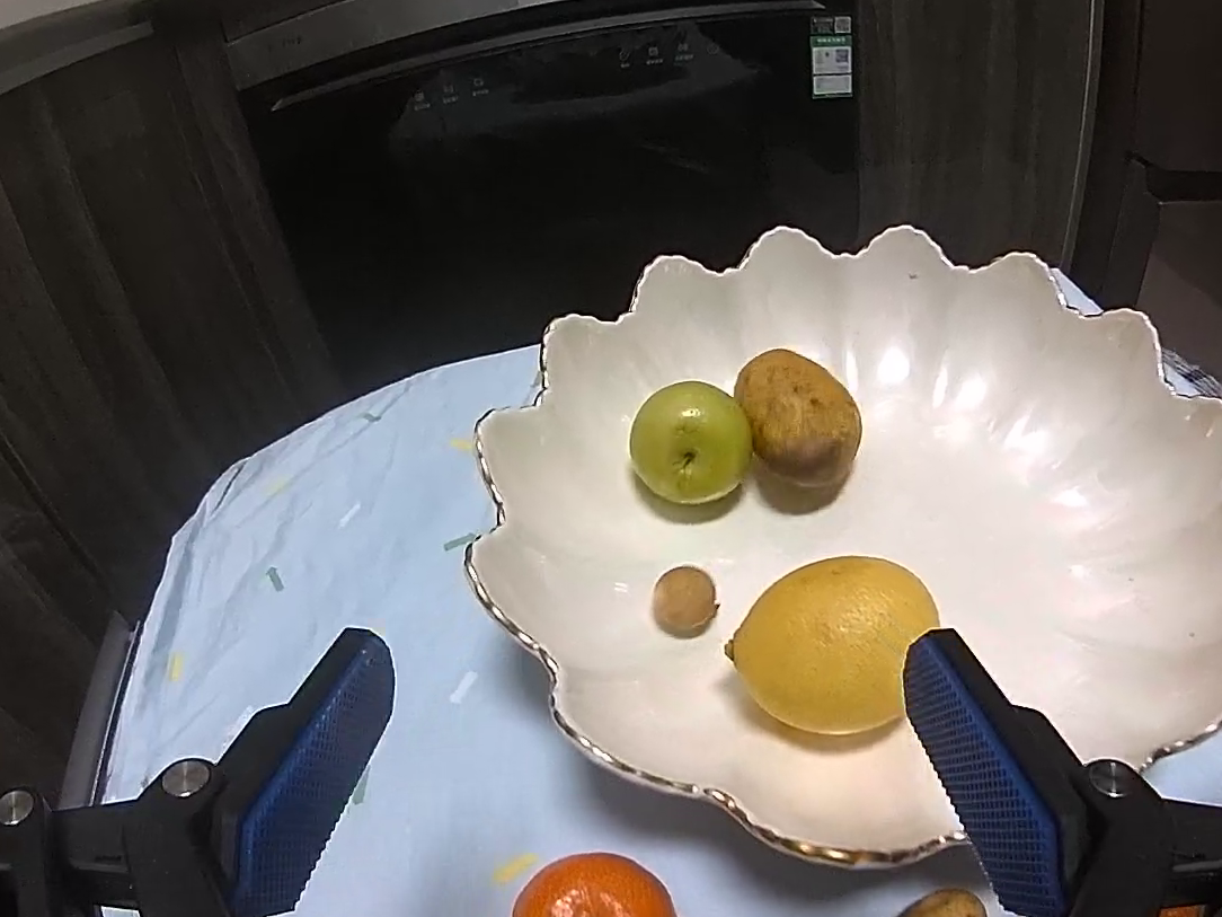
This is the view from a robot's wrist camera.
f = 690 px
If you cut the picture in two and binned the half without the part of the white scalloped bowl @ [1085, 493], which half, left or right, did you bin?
left
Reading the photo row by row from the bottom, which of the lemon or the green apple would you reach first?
the lemon
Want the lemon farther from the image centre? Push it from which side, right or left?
left
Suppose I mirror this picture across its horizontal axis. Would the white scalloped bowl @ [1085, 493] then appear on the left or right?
right
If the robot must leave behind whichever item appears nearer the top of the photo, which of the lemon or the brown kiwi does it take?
the lemon
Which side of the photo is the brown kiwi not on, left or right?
left
